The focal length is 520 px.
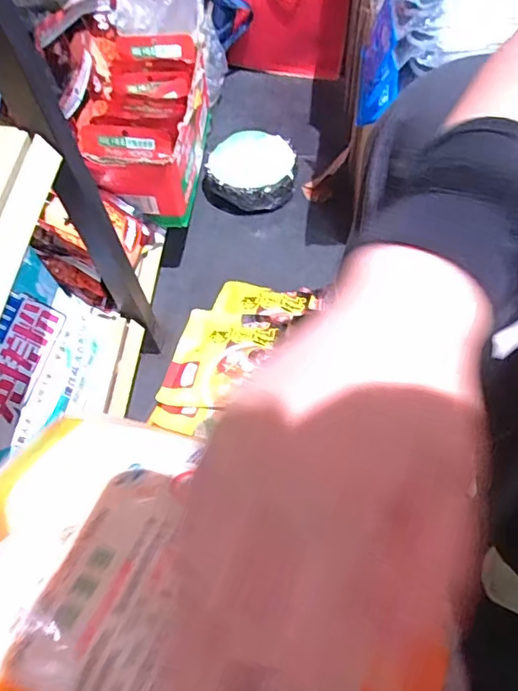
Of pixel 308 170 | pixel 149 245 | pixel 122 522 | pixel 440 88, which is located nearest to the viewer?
pixel 122 522

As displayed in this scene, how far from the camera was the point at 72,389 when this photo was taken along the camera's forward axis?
24.94 inches

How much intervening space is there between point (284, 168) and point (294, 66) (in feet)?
1.352

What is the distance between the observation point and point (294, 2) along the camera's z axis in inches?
42.79

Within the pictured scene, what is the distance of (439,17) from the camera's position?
1.984 feet

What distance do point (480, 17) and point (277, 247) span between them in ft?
1.500

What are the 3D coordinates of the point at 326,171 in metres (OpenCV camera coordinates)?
(0.129, -0.333, 1.004)

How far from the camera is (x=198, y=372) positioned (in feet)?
2.508

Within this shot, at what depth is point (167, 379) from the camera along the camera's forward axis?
0.769 m

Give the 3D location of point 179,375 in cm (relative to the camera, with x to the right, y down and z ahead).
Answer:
(-11.7, 4.5, 76.8)

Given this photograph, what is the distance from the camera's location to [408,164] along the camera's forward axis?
1.243ft

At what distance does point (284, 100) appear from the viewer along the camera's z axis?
121.3 centimetres

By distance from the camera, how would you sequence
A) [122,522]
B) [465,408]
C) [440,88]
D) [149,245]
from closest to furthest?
[465,408], [122,522], [440,88], [149,245]

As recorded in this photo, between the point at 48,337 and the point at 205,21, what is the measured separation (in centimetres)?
81.3

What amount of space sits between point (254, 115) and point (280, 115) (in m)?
0.060

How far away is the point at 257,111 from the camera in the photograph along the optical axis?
1.209m

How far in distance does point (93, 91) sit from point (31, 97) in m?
0.337

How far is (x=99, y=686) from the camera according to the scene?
7.36 inches

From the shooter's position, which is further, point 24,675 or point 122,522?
point 122,522

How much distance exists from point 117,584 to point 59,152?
406mm

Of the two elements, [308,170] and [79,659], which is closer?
[79,659]

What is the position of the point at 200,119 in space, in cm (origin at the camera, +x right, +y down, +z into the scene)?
(-10.3, -39.7, 91.8)

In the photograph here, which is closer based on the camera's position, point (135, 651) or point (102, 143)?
point (135, 651)
